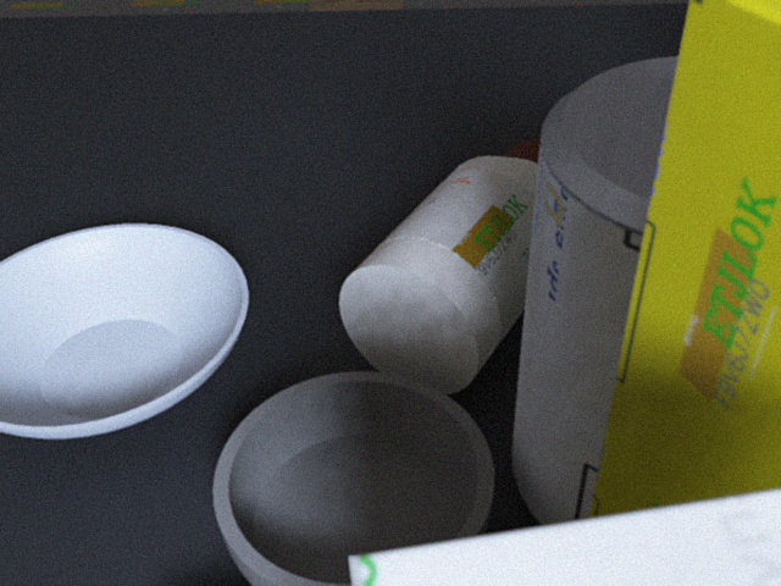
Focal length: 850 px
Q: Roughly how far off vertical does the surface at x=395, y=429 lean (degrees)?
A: 22
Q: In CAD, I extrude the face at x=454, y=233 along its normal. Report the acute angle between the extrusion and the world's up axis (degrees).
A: 9
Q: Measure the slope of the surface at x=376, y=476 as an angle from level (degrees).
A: 0
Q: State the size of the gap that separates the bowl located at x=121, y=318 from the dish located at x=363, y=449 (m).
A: 0.018
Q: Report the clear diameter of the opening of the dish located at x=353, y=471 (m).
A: 0.064
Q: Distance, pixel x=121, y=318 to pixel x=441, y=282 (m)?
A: 0.121
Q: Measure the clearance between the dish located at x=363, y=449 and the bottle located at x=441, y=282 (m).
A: 0.014
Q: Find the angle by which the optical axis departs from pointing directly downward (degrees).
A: 50
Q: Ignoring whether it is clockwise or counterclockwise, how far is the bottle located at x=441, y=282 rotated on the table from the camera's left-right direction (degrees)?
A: 59
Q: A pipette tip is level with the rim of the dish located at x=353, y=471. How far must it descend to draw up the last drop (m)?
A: 0.019
